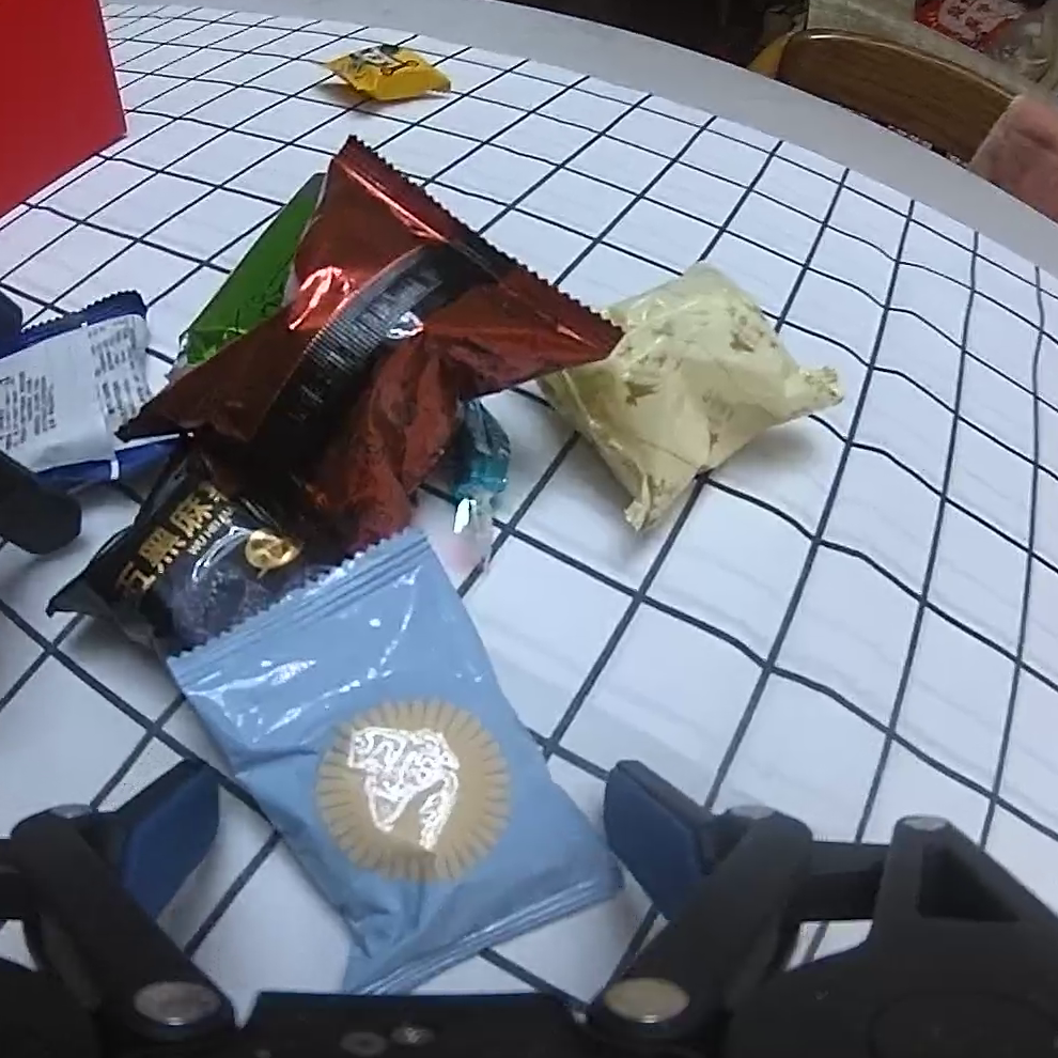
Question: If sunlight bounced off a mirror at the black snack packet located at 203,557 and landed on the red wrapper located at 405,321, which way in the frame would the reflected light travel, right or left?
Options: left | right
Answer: right

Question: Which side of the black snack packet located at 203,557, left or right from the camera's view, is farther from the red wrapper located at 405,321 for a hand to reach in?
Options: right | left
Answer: left

